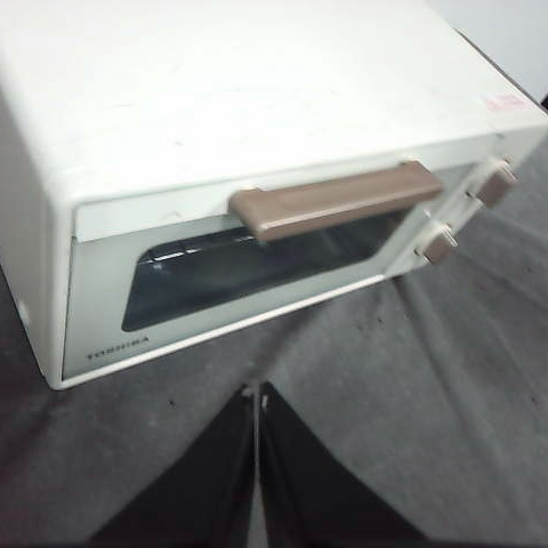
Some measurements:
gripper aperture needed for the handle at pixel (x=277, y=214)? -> 1.0in
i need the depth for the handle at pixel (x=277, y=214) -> 9.7in
